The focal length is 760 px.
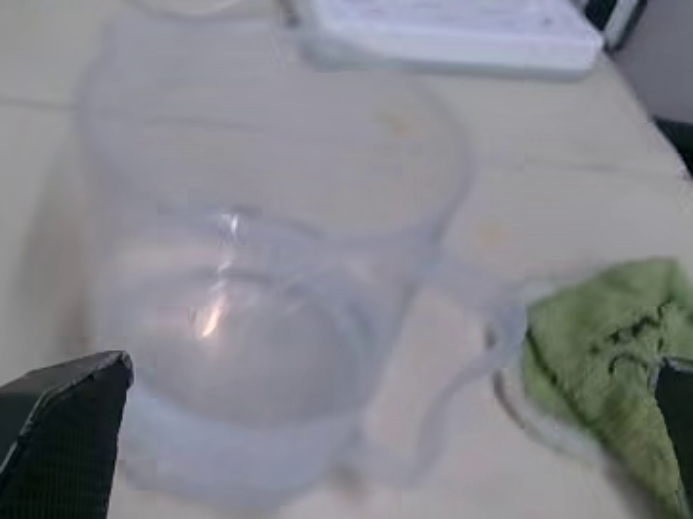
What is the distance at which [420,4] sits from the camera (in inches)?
18.89

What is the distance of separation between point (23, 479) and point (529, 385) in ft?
0.781

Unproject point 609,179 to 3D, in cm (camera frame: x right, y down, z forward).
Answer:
(14.0, -4.2, 42.5)

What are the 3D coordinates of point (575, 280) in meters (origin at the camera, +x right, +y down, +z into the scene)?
(0.101, 0.010, 0.348)

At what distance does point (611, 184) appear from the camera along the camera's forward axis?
1.383ft

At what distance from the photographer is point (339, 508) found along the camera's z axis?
0.757ft

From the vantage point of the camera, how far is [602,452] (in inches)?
10.35

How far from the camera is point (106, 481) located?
0.286 ft

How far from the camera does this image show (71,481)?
7.5 centimetres

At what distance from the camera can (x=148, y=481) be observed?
8.57 inches

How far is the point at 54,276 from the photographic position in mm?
274

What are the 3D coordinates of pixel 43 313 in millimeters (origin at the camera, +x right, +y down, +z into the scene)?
(-108, 19, 259)

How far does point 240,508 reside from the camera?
0.221 m

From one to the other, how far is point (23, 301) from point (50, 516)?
21.2 centimetres
